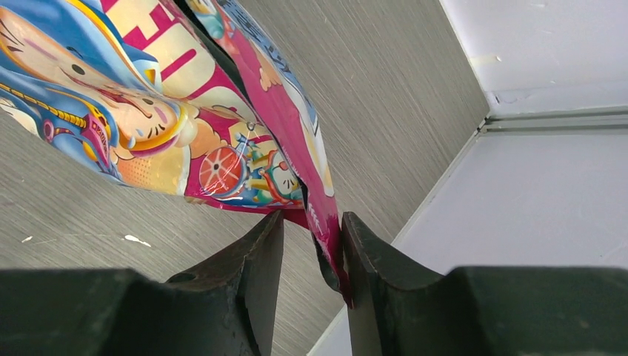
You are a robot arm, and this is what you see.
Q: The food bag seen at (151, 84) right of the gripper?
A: No.
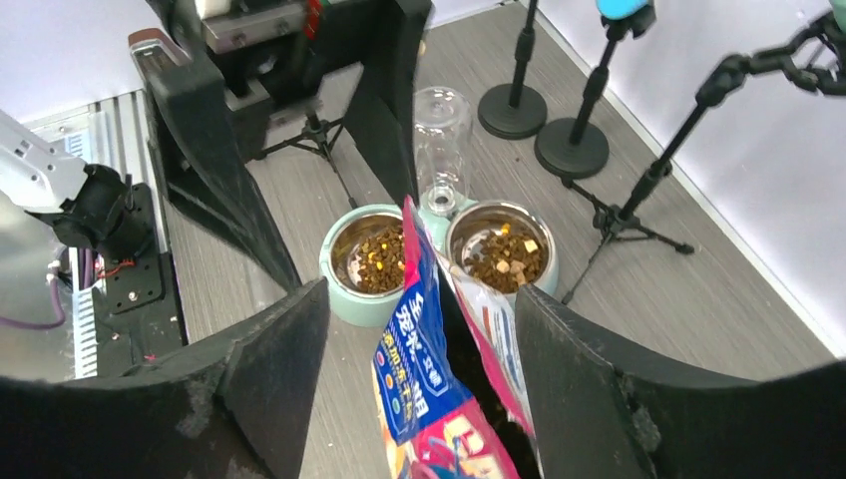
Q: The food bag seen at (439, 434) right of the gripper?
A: Yes.
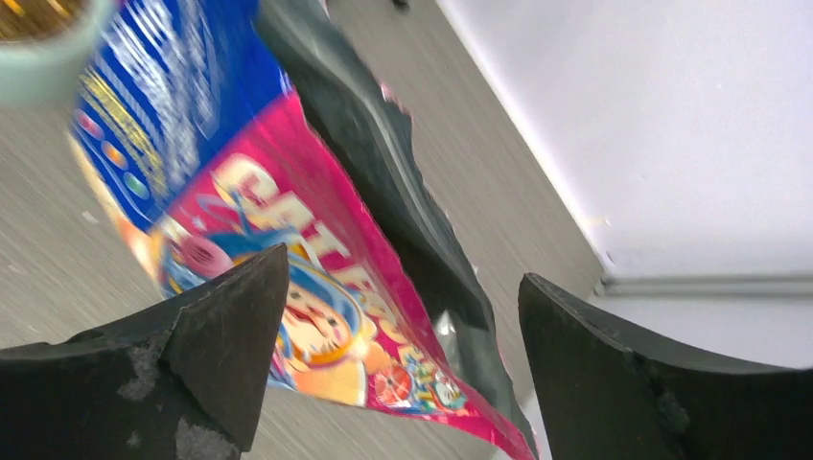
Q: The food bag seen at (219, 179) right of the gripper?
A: No.
